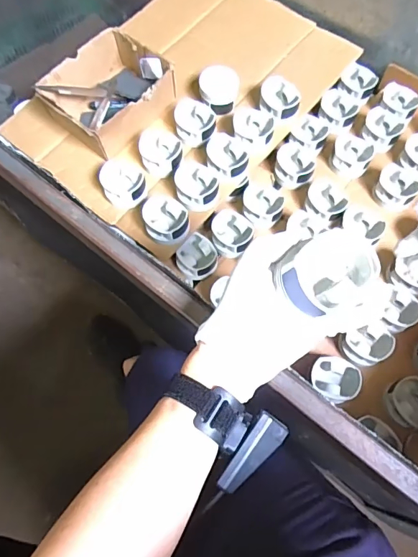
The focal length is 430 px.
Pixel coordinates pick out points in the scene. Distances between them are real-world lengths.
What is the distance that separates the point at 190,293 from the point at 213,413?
0.13 metres

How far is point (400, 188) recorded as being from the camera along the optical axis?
810 mm

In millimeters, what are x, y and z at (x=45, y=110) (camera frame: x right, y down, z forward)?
(-325, -335, 853)

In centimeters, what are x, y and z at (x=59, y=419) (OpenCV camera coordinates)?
(-36.5, 34.4, 104.5)

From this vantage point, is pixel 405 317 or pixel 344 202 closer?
pixel 405 317

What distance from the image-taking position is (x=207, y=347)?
0.35 meters

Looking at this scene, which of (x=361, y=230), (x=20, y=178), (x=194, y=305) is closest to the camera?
(x=194, y=305)

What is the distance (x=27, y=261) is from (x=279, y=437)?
98.2 cm

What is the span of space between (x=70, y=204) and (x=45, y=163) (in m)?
0.44

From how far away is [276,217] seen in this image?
0.79 meters

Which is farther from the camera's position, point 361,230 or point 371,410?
point 361,230

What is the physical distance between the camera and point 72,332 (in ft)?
3.60

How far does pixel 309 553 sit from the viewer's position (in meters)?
0.42

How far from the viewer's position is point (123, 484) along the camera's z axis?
0.947ft

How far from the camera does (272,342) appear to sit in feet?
1.24

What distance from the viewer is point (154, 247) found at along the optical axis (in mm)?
761

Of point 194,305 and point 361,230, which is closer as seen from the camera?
point 194,305

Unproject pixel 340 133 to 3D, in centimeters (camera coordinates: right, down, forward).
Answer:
(26.3, -29.1, 85.9)

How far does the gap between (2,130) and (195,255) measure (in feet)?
1.53

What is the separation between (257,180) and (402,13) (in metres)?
0.41

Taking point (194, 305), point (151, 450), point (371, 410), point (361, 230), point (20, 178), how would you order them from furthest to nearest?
point (361, 230), point (371, 410), point (20, 178), point (194, 305), point (151, 450)

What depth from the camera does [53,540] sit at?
0.27 metres

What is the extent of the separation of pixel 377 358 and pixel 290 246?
0.40 m
